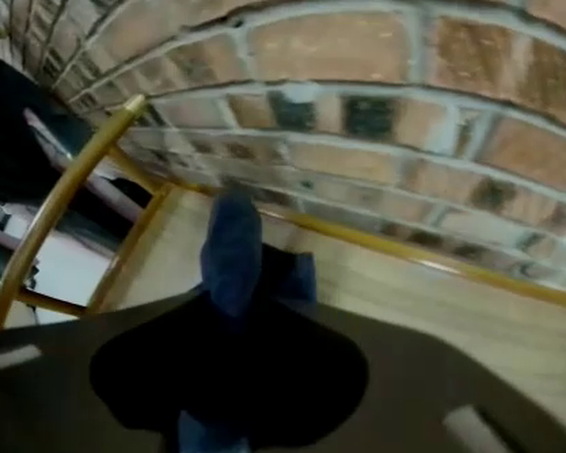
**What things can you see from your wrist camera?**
I can see a patterned wall, a pale surface, a rack-like frame with dark fabric by it, and something blue between dark gripper parts.

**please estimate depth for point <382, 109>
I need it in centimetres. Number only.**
14.1

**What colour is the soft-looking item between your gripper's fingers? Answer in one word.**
Blue

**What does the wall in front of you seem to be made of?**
It seems to be made of bricks with mortar between them.

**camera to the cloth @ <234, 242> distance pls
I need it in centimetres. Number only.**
10.2

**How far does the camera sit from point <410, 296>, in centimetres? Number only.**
17.5

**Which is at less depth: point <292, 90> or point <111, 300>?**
point <292, 90>

